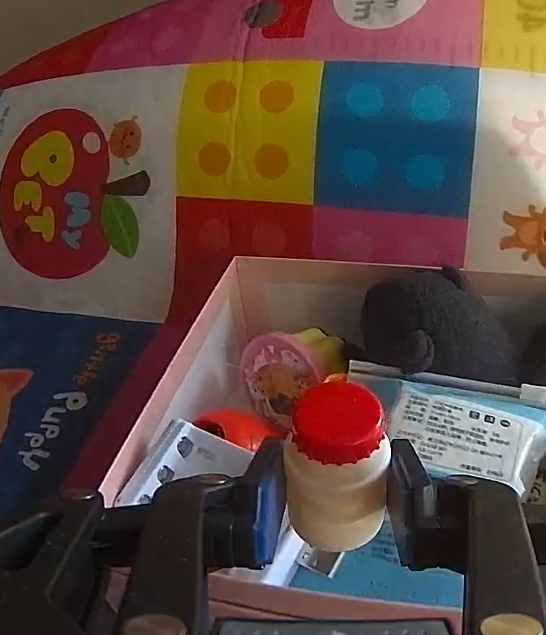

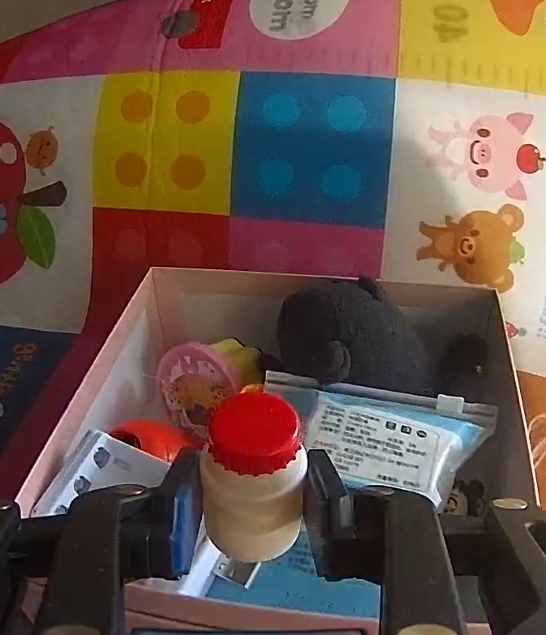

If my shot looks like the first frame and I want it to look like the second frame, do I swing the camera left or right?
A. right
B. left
A.
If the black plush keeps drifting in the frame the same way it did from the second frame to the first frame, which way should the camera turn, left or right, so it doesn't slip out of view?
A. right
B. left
A.
